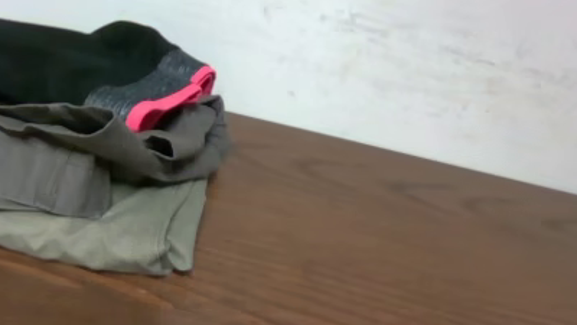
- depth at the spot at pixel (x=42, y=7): 22.2 inches
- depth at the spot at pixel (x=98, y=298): 11.7 inches
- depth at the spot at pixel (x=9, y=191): 12.0 inches
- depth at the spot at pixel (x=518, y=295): 16.6 inches
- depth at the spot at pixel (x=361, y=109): 24.4 inches
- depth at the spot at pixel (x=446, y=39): 22.7 inches
